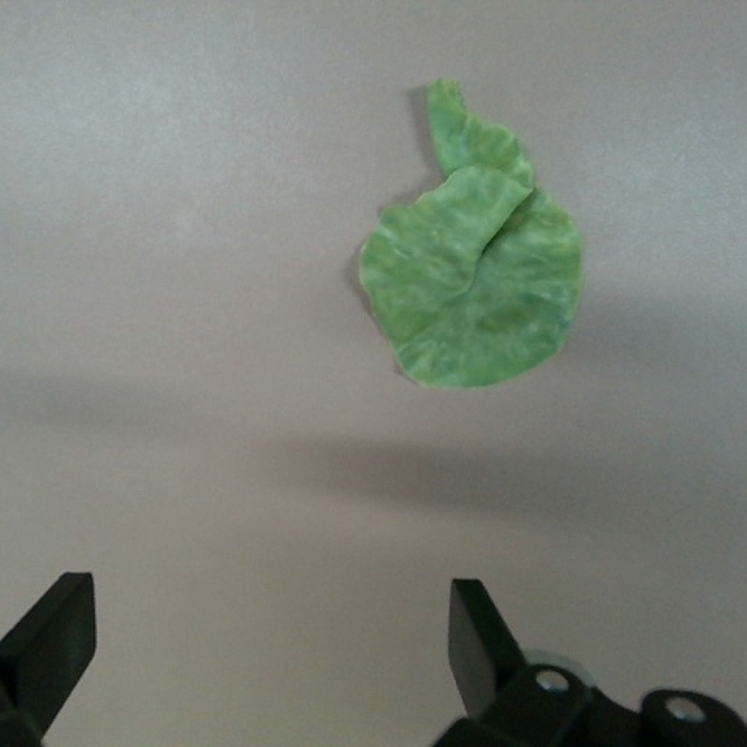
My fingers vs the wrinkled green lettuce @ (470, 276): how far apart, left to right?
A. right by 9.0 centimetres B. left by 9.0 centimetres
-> A. right by 9.0 centimetres
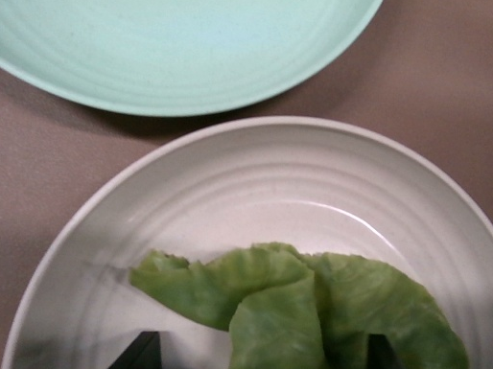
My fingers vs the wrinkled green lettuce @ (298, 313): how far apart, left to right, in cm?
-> Right by 1.4 centimetres
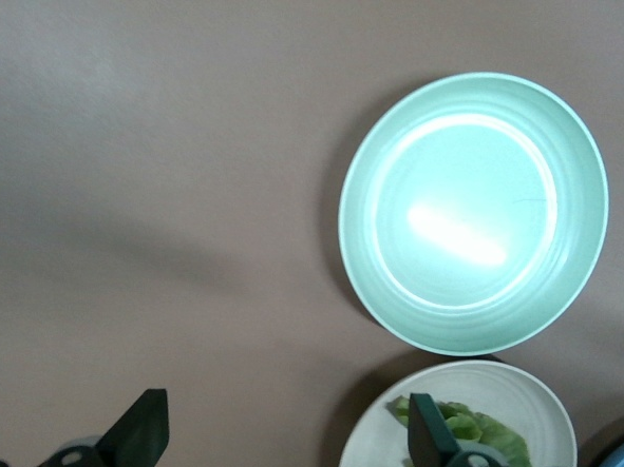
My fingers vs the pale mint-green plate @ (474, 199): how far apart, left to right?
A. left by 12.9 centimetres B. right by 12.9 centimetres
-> B. right by 12.9 centimetres
